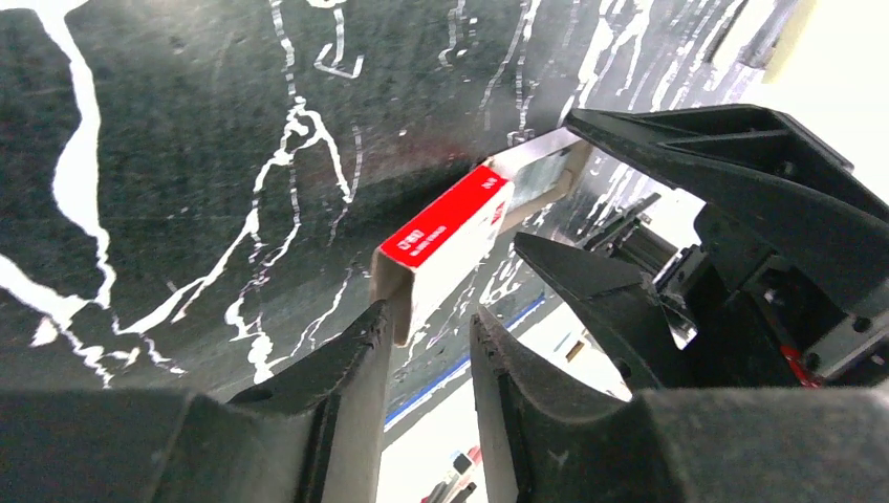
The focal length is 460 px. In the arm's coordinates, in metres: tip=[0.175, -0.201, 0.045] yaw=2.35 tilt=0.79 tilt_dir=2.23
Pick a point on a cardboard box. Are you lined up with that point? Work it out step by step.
Cardboard box: pixel (430, 254)
Spot straight below the gripper: (417, 299)
Gap right in the picture ≈ 0.008 m
Gap up in the picture ≈ 0.016 m
Picture right, in the arm's axes = (cos(yaw), sin(yaw)) = (cos(2.35), sin(2.35)) = (-0.703, 0.711)
Picture up, in the arm's axes = (-sin(yaw), cos(yaw)) = (-0.711, -0.703)
Move = gap right × picture right + gap up × picture up = 0.008 × (-0.703, 0.711) + 0.016 × (-0.711, -0.703) = (-0.017, -0.006) m
New position = tip + move = (0.175, -0.201) + (-0.017, -0.006) = (0.158, -0.207) m
Distance to move = √((-0.017)² + (-0.006)²) = 0.018 m
Lined up (within 0.02 m)? 0.018 < 0.02, so yes
